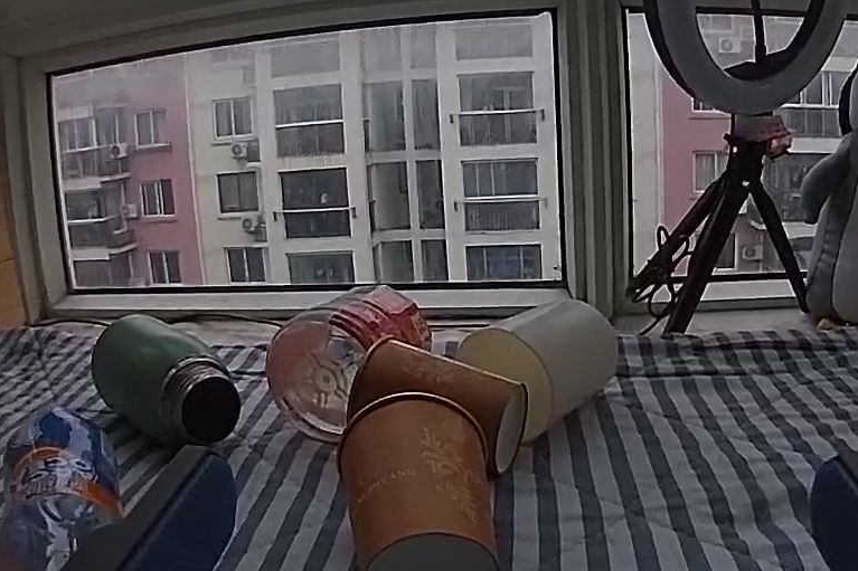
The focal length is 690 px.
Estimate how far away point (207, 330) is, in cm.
68.5
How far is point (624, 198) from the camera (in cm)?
67.8
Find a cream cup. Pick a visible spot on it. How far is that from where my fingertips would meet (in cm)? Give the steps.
Where the fingertips would meet: at (524, 446), depth: about 12.9 cm
Cream cup: at (544, 368), depth: about 39.5 cm
Forward = object depth - fingertip depth = 39.5 - 12.9 = 26.6 cm
Right of the fingertips: about 1.4 cm
Down from the fingertips: about 2.8 cm
Total distance = sqrt(forward^2 + right^2 + down^2) = sqrt(26.6^2 + 1.4^2 + 2.8^2) = 26.8 cm
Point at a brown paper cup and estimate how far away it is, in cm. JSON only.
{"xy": [416, 515], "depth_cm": 24.4}
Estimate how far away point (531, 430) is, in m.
0.400
